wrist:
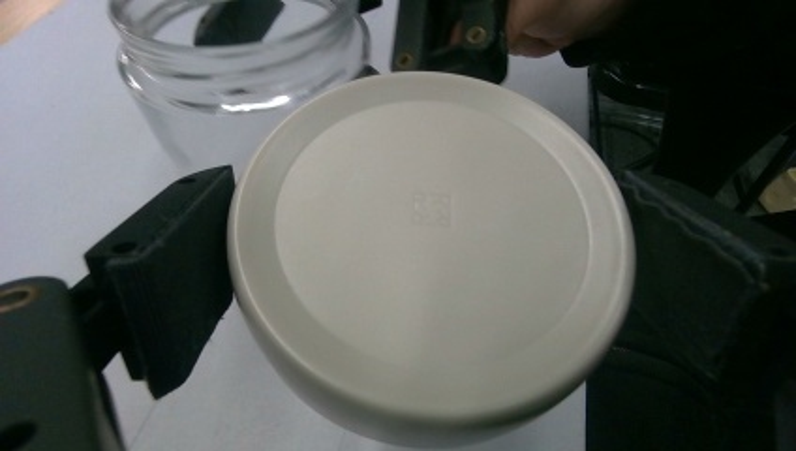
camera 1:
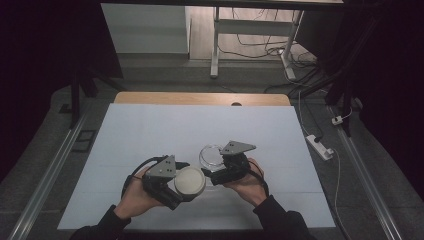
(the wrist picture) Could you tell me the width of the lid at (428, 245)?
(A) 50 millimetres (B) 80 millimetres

B

